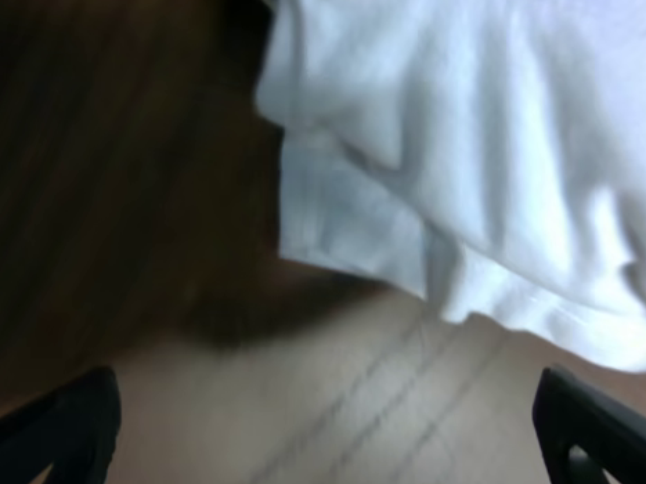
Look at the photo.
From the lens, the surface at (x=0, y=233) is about 102 millimeters away.
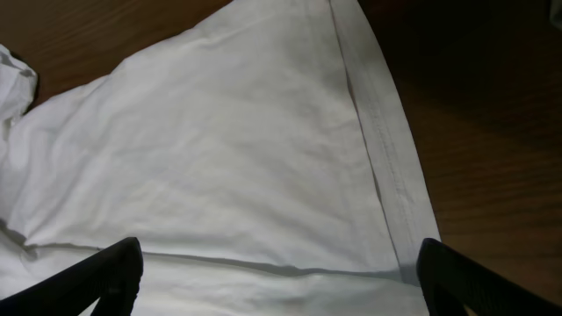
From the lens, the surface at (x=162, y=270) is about 279 millimeters away.
